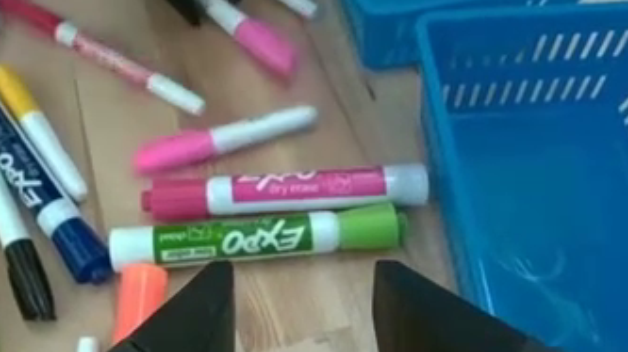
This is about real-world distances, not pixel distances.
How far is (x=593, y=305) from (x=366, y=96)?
0.434 feet

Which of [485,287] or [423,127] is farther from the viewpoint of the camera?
[423,127]

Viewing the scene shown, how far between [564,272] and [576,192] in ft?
0.13

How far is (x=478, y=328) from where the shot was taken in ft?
0.26

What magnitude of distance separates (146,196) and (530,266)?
163mm

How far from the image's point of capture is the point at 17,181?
9.90 inches

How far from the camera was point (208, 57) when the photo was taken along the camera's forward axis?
0.31 meters

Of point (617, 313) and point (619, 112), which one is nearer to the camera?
point (617, 313)

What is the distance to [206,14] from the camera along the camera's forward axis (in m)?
0.32

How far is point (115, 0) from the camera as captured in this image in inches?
12.69

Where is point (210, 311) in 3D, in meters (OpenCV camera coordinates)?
(-0.014, 0.018, 0.082)

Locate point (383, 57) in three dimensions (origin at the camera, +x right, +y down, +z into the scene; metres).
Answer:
(0.031, -0.055, 0.291)

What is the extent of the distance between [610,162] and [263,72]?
0.17m

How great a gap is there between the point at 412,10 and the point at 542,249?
113mm

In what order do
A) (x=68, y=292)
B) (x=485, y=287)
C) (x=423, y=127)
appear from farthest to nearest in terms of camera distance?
1. (x=423, y=127)
2. (x=68, y=292)
3. (x=485, y=287)

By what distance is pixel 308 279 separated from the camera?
0.836ft

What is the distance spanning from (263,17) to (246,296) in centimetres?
15.1

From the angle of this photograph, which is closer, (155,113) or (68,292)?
(68,292)

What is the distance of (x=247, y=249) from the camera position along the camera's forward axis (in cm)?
24.6

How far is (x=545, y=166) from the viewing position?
11.28 inches

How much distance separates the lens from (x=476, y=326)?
8.0cm

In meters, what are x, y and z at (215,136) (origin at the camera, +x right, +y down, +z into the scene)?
(-0.045, -0.018, 0.275)

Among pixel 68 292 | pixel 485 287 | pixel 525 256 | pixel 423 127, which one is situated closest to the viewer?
pixel 485 287
